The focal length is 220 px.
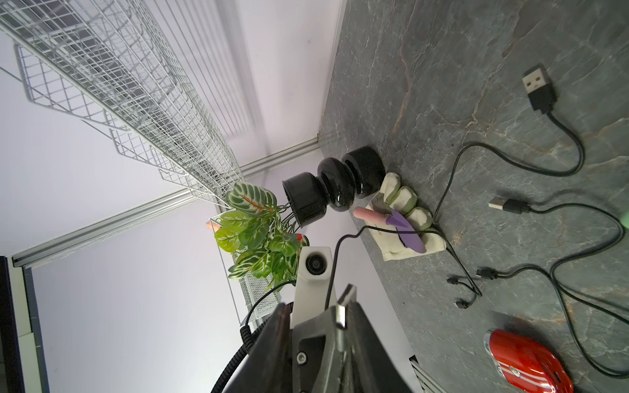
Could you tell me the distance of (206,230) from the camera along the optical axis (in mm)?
728

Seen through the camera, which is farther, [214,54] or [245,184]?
[214,54]

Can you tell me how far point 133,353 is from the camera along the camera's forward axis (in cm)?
63.6

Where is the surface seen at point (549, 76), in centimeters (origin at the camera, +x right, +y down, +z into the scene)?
(16.7, -7.6, 15.7)

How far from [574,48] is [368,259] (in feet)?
2.112

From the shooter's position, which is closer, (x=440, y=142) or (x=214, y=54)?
(x=440, y=142)

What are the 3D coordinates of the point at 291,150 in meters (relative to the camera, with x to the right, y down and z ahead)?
(-0.086, -0.137, 0.787)

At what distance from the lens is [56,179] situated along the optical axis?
466mm

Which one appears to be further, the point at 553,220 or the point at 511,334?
the point at 511,334

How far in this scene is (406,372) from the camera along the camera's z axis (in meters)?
0.665

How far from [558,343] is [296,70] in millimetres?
552

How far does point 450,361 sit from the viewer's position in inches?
17.40

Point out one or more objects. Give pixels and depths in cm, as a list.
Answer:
- plug [339,316]: 8.7 cm
- red shaver [528,361]: 23.0 cm

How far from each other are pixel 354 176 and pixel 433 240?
0.535ft

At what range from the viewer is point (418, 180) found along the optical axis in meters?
0.331

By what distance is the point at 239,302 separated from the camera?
67.6cm

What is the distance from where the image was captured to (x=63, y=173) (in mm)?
459

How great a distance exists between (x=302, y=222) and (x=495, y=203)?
0.909ft
